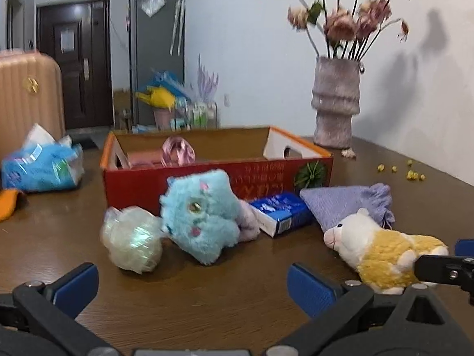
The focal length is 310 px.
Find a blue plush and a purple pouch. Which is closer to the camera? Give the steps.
Blue plush: pixel (200, 214), depth ≈ 29.0 cm
Purple pouch: pixel (347, 202), depth ≈ 35.1 cm
Compare the depths: 29.0 < 35.1
Closer to the camera: blue plush
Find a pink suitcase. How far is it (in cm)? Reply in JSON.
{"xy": [15, 97], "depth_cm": 50.1}
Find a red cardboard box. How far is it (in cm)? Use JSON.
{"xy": [264, 179], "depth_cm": 40.6}
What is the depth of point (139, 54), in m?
2.865
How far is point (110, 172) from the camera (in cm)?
35.9
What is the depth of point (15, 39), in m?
3.119
